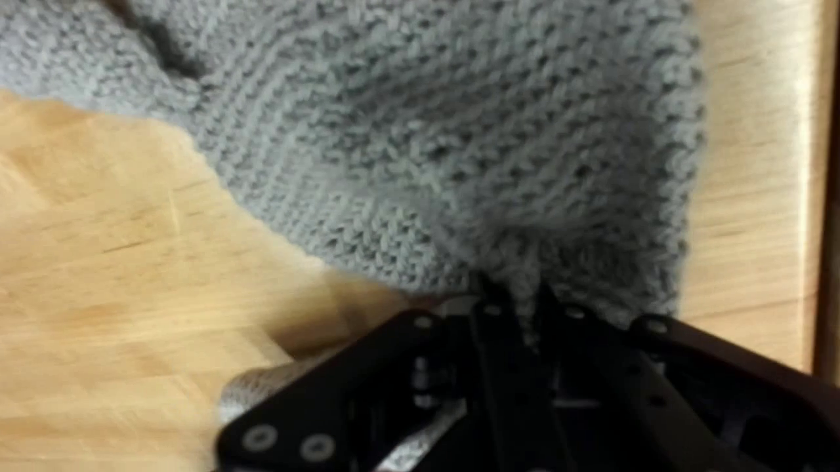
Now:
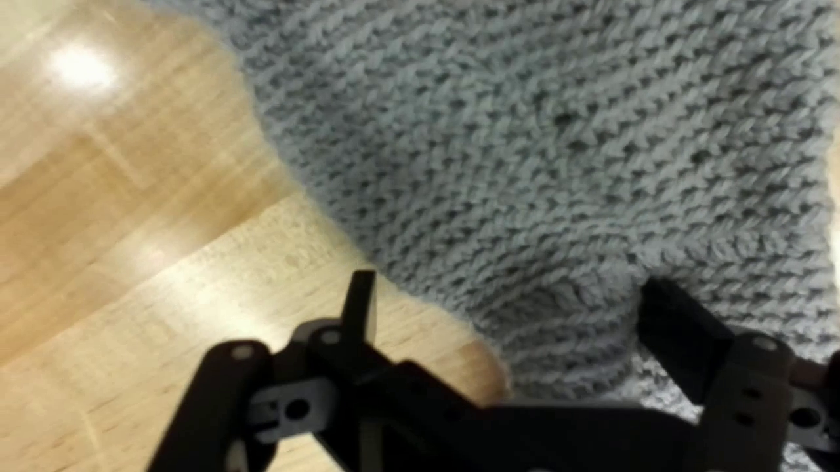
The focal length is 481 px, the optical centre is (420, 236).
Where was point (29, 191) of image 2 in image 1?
out of view
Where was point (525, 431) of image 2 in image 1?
on the gripper
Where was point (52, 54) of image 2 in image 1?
out of view
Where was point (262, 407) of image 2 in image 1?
on the gripper
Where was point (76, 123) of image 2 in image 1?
out of view
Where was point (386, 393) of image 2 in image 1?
on the gripper
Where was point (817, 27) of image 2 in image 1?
out of view
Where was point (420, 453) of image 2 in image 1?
on the gripper
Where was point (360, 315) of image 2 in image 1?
on the gripper
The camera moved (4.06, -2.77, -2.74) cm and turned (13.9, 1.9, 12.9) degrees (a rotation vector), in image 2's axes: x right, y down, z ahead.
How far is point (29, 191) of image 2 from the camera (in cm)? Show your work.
Same point in image 1: out of view, so can't triangulate
Depth ≈ 16.5 cm
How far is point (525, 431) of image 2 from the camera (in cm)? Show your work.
Same point in image 1: it moves with the camera, so can't triangulate
Depth ≈ 8.1 cm
